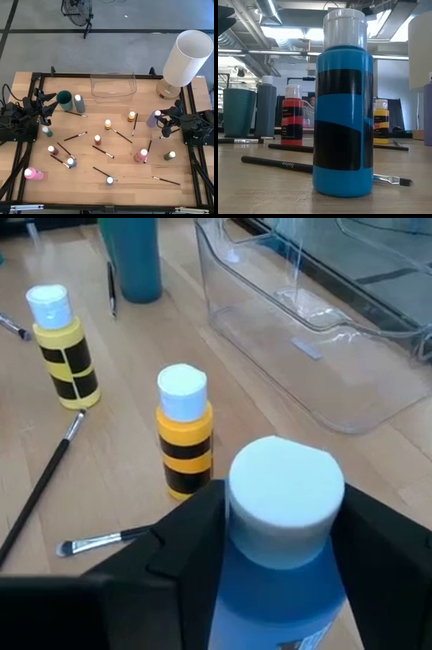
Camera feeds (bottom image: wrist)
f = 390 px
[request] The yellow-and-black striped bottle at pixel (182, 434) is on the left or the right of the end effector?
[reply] It's left for the yellow-and-black striped bottle at pixel (182, 434).
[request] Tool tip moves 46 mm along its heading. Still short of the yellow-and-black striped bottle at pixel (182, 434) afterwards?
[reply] yes
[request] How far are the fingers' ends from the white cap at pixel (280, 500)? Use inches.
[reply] Approximately 0.8 in.
